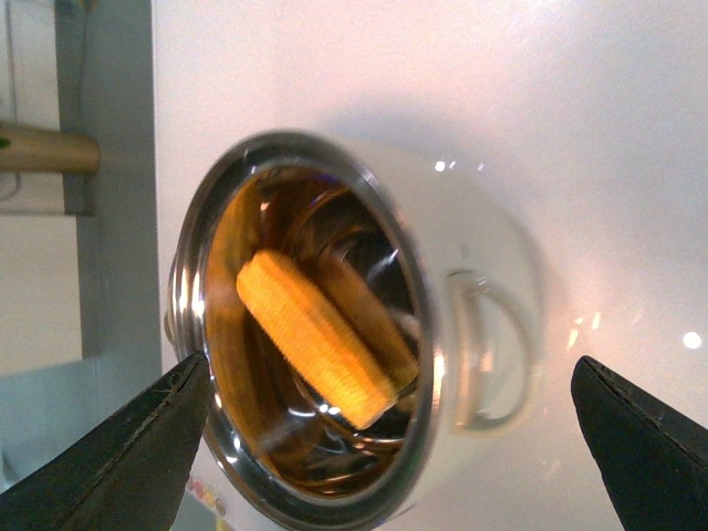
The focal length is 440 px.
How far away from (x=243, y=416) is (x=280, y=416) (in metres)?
0.030

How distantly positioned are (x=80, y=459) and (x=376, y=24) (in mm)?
418

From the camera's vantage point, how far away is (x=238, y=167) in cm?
29.4

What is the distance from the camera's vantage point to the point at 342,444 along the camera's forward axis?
1.067 feet

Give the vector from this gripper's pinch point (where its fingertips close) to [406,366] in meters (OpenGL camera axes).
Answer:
(0.029, -0.044, -0.207)

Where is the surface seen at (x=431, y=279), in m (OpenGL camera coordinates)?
(0.034, -0.004, -0.192)

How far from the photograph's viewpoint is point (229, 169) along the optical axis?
0.979ft

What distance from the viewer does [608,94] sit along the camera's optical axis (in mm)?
277

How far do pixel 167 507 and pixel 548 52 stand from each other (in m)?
0.338

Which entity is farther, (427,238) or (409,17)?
(409,17)

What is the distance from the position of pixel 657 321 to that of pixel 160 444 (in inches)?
11.23

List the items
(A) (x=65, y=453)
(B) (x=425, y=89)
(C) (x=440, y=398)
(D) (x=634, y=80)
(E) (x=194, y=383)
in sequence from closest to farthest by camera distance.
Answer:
(A) (x=65, y=453) → (E) (x=194, y=383) → (C) (x=440, y=398) → (D) (x=634, y=80) → (B) (x=425, y=89)

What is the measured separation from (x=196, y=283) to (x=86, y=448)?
290mm

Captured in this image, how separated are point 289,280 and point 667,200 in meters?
0.249

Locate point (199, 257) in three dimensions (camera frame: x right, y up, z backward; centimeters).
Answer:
(-12.1, 1.1, -34.3)

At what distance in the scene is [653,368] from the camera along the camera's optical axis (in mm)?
263

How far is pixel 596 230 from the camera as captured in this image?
284mm

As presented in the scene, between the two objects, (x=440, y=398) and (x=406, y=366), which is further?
(x=406, y=366)

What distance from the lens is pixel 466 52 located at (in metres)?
0.341

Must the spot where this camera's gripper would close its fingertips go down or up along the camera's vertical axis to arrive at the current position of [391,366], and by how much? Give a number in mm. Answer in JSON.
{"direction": "down", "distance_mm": 45}

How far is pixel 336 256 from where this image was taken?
1.146 feet

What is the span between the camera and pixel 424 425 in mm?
192

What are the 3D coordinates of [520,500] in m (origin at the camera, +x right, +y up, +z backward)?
(0.121, -0.167, -0.318)

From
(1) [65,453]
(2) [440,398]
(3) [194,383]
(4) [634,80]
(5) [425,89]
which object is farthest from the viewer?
(5) [425,89]

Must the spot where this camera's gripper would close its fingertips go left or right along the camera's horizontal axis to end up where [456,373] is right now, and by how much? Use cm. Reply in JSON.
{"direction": "right", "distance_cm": 3.7}

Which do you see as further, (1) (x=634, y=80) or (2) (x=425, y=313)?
(1) (x=634, y=80)

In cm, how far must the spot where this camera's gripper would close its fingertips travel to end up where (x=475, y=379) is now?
12.1
